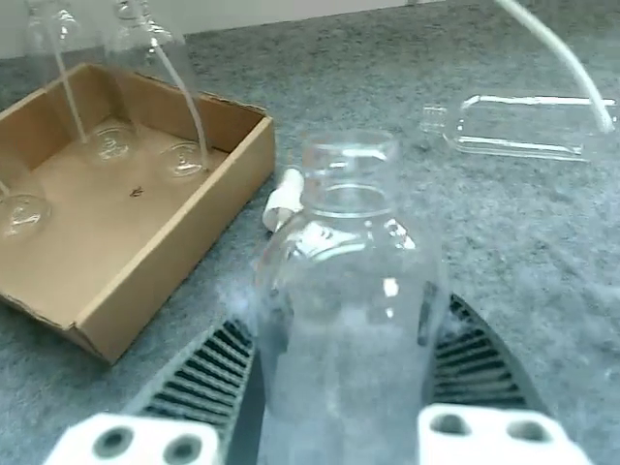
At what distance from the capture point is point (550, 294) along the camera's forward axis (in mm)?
224

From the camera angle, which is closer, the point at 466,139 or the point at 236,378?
the point at 236,378

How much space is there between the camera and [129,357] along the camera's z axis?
0.682 ft

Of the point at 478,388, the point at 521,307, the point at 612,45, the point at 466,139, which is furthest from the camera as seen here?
the point at 612,45

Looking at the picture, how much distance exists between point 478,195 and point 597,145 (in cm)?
10.1

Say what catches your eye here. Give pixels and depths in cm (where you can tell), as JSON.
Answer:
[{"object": "clear bottle", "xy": [349, 292]}, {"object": "cardboard box", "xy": [175, 247], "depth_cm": 21.1}]

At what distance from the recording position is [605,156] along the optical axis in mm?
289

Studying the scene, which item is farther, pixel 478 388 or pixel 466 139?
pixel 466 139

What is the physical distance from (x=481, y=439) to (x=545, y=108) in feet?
1.037

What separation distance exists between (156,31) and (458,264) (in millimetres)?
199

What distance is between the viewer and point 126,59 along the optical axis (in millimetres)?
225

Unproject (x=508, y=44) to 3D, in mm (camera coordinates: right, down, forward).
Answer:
(173, -164, 384)

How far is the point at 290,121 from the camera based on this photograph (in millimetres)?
323

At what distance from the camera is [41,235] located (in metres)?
0.256

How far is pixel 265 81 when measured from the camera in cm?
35.7

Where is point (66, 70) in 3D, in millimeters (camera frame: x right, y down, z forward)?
(-136, -90, 246)

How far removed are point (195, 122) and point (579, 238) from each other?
9.16 inches

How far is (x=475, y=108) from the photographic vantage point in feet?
1.072
